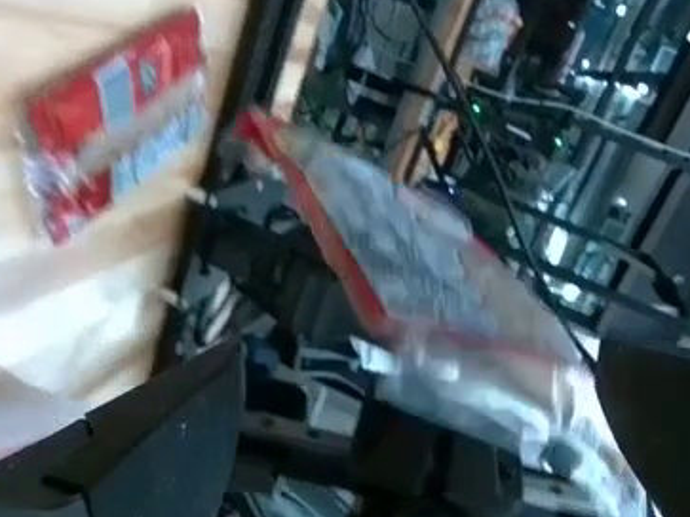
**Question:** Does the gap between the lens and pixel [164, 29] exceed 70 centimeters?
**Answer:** No.

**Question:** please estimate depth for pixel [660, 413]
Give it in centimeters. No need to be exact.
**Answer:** 9

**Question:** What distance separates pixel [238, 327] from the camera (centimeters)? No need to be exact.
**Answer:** 69

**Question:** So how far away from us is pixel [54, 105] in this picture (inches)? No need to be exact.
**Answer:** 15

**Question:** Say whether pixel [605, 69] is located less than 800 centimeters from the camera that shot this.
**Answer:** Yes.

